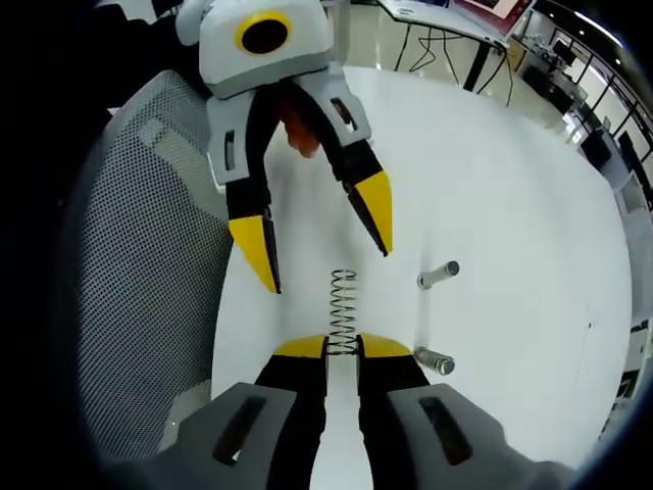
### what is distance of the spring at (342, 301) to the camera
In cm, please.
19.2

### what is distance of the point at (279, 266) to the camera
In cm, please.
20.5

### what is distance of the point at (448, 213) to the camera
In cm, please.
22.0

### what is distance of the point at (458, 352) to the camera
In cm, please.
16.8

